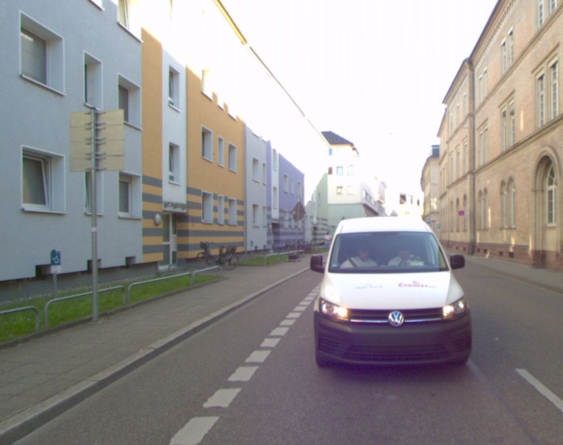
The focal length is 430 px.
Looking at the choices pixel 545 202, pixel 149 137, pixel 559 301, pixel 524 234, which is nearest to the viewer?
pixel 559 301

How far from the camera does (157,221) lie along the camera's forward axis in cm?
1524

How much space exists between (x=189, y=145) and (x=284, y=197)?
1511 cm

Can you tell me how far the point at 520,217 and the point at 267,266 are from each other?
12.5 m

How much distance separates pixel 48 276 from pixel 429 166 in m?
65.5

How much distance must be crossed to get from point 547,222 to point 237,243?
1515 centimetres

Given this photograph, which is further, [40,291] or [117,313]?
[40,291]

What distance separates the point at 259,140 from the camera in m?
27.3

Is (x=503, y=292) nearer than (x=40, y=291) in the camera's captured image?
No

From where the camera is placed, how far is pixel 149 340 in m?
7.02

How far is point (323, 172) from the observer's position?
1912 inches

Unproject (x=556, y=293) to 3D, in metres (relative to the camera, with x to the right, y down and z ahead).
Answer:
(7.62, 1.96, 10.82)

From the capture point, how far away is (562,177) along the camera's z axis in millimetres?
14826

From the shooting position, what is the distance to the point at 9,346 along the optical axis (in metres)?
6.61

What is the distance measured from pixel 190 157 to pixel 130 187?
4.00 meters

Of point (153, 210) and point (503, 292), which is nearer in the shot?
point (503, 292)

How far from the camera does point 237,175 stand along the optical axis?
23704 millimetres

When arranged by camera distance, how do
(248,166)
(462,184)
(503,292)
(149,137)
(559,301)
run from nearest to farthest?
(559,301) → (503,292) → (149,137) → (248,166) → (462,184)

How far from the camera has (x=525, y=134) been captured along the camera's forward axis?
1906 cm

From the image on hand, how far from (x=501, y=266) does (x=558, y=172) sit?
561 cm

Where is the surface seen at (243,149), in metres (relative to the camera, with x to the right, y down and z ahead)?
(-1.85, -4.01, 24.70)

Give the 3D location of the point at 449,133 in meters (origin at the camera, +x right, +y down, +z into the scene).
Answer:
(15.69, -8.20, 38.24)

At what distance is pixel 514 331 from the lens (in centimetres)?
681
